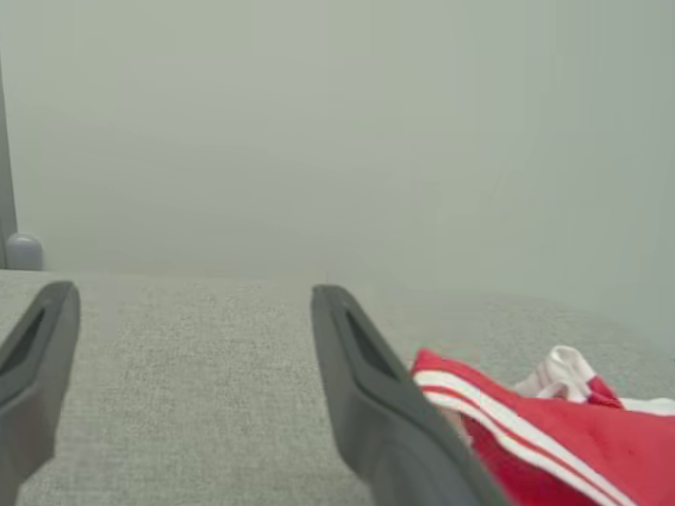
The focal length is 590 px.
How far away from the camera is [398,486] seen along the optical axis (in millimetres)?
77

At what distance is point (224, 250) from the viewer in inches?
27.08

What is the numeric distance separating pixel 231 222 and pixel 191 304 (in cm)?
32.6

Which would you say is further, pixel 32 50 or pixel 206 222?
pixel 206 222

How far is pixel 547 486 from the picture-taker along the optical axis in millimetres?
208

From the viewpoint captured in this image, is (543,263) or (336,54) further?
(543,263)

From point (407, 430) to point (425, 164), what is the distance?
0.640 metres

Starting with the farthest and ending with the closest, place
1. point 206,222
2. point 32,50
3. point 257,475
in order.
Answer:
point 206,222
point 32,50
point 257,475

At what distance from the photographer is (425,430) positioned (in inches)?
3.18

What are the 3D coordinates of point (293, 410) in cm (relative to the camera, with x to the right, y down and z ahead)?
(-2.1, 7.5, 28.6)

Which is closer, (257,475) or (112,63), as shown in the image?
(257,475)

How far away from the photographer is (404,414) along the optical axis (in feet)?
0.272

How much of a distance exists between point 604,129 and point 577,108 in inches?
1.79

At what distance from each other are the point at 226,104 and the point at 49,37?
7.50 inches

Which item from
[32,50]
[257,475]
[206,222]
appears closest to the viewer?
[257,475]

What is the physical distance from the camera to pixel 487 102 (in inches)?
27.02

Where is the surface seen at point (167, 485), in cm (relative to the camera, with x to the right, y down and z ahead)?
(-6.8, 9.5, 23.0)

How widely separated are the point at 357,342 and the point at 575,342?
0.342m

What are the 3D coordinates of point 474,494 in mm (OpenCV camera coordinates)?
(15, 27, 73)

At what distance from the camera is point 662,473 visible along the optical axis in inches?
8.87

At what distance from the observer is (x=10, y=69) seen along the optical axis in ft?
1.731

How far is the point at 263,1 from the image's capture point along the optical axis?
567 mm

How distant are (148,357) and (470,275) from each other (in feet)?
1.836
